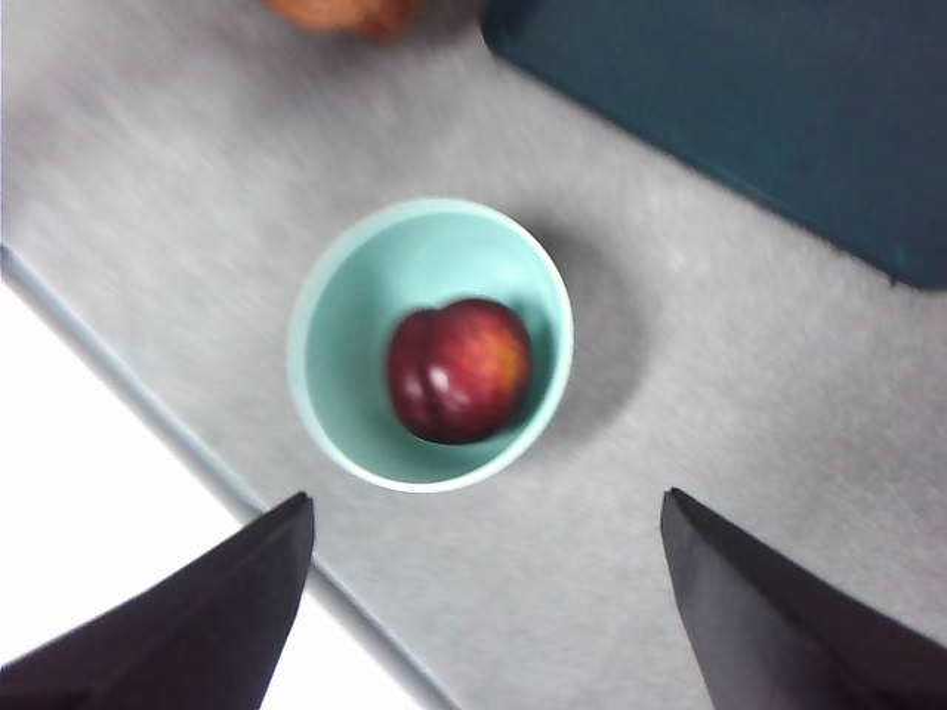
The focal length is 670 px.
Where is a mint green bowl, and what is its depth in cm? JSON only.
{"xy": [422, 252], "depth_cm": 31.5}
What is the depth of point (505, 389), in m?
0.269
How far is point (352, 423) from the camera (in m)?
0.285
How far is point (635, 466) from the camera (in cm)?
28.9
